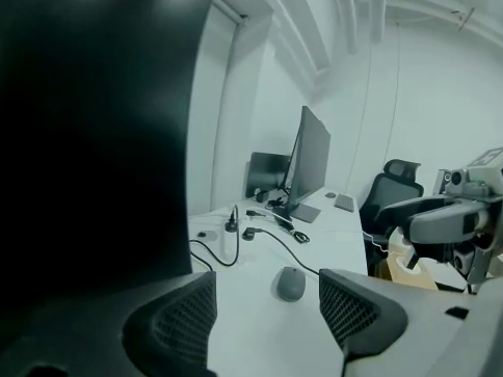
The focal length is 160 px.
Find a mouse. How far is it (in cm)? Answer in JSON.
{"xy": [289, 283], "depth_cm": 30.5}
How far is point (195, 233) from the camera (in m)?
0.441
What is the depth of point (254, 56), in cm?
63.7
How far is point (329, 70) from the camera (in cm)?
136.7
